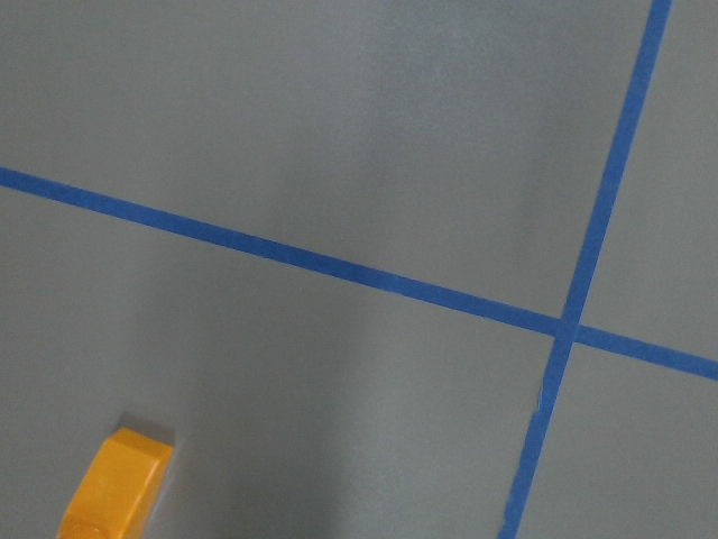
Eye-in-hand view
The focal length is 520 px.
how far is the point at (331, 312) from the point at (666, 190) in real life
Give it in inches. 7.4 inches
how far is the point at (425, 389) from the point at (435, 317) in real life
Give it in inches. 1.5 inches
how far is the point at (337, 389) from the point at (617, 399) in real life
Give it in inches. 5.9 inches
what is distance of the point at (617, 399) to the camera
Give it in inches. 10.8 inches
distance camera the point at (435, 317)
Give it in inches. 10.9 inches
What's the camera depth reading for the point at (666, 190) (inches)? 10.6 inches
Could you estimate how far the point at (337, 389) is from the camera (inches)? 11.0 inches
